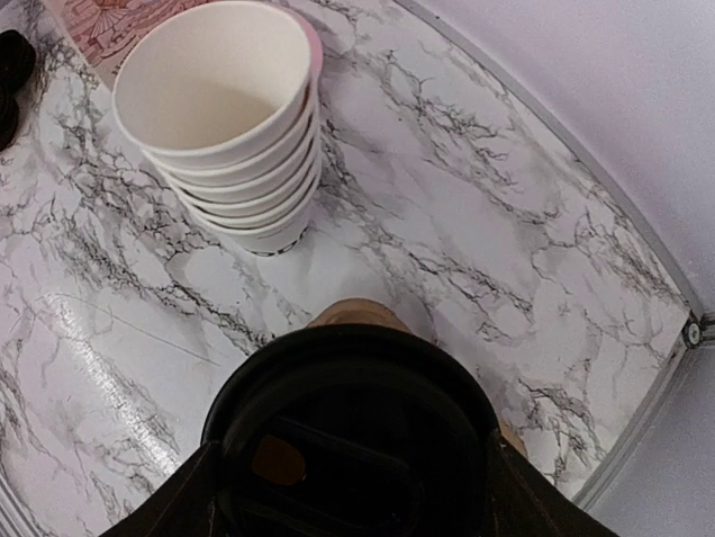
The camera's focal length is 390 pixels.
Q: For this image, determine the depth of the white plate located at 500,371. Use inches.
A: not visible
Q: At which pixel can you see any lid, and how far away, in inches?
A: 352,449, 3.5 inches
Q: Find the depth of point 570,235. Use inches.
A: 13.8 inches
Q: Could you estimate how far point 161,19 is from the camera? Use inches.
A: 12.7 inches
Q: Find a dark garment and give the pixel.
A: not in this picture
